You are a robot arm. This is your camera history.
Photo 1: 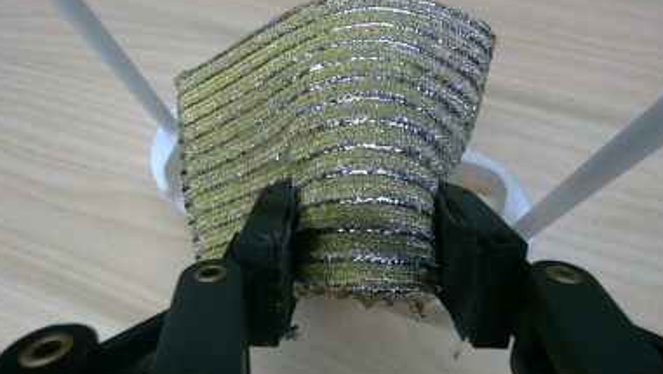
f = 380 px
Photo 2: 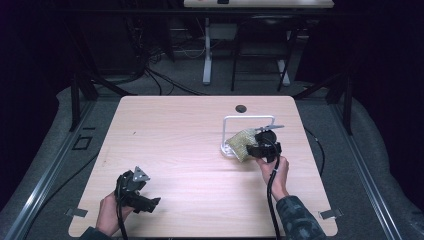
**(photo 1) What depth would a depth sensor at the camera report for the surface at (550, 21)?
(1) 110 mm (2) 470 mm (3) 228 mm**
3

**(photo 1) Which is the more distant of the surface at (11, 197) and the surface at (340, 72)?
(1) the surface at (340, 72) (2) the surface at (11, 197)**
2

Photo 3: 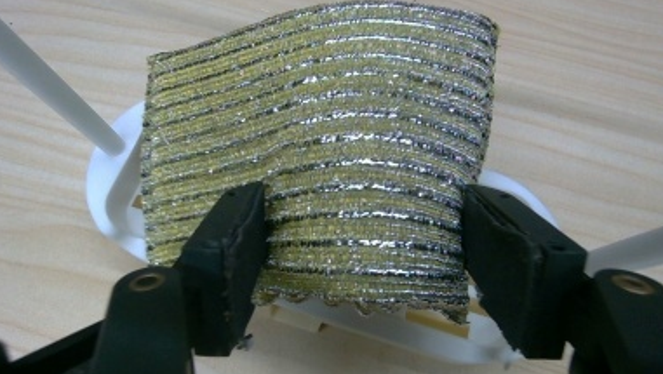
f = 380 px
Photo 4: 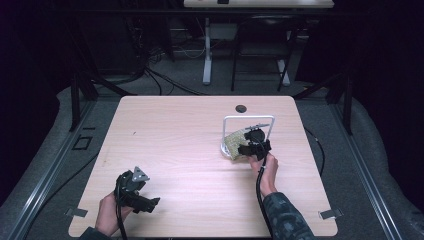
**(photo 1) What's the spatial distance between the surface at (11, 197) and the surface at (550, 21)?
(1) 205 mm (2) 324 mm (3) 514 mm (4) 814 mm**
2

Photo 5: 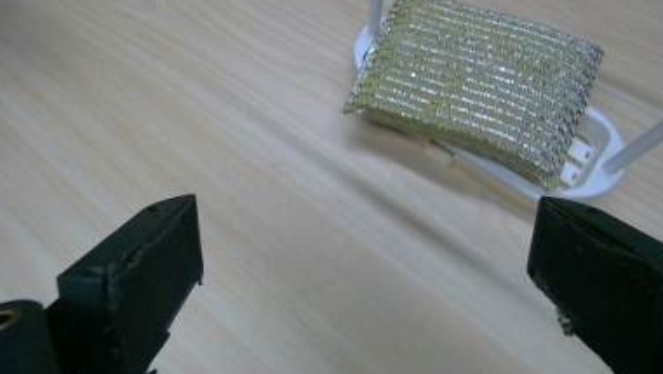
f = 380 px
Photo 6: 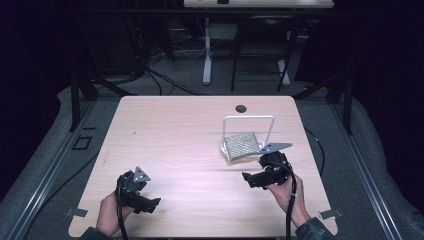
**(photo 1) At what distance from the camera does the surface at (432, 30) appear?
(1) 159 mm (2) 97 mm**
2

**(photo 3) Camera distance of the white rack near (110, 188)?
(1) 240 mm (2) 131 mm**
2

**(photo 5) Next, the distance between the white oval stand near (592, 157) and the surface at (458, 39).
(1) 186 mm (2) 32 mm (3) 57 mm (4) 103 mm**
4

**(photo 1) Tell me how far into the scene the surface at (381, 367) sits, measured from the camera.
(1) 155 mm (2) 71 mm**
1

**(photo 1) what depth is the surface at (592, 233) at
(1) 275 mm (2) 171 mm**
2

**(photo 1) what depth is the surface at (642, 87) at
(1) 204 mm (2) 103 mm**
1

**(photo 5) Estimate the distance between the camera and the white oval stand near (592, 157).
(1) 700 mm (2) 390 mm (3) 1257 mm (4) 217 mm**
4

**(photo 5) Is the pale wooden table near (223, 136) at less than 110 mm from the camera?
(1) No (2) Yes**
1

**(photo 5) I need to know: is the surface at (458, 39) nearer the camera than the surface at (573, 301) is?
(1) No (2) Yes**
1

